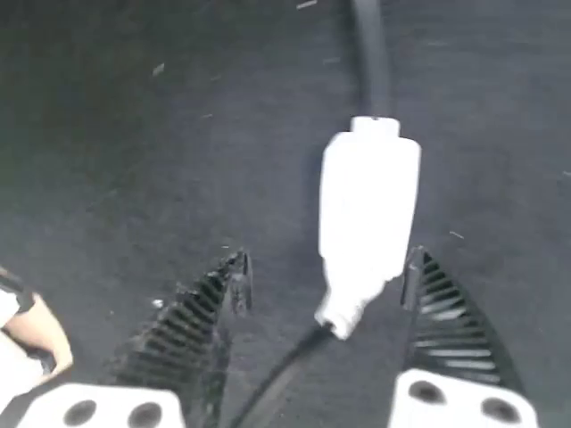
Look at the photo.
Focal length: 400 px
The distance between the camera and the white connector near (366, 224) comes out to 14.7 centimeters.
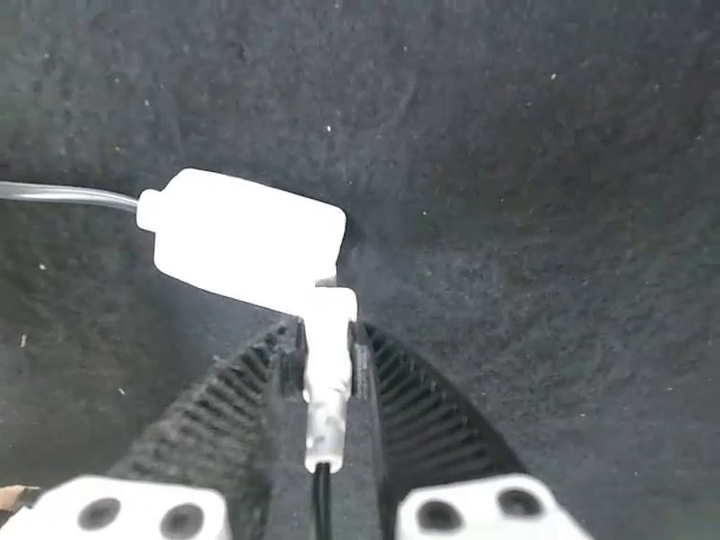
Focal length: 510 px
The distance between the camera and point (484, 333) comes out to 17.4 centimeters.
